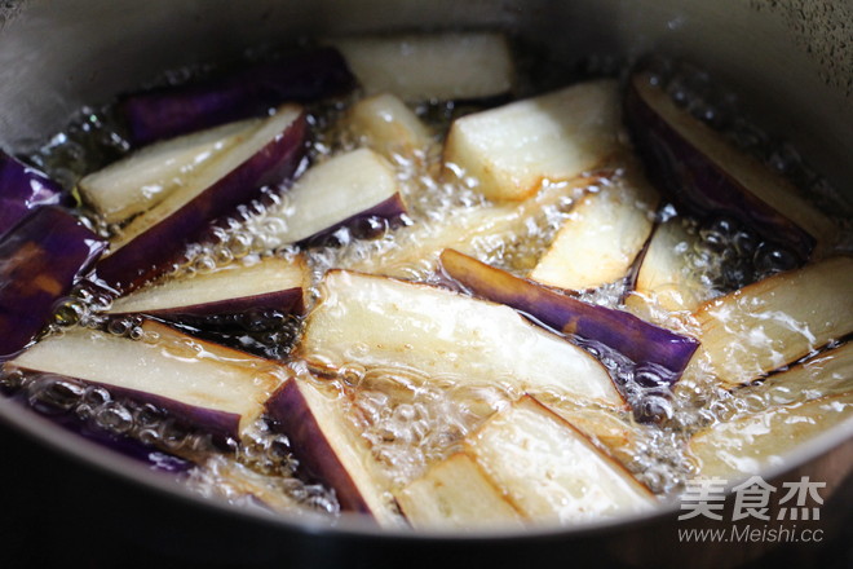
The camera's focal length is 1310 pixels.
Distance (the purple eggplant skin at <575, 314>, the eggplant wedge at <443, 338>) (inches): 1.1
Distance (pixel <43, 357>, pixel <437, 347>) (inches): 3.0
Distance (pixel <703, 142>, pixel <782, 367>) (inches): 2.3
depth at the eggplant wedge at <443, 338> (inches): 10.2
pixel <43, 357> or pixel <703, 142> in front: pixel <43, 357>
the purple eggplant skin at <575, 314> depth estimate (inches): 10.5
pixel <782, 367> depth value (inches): 10.5
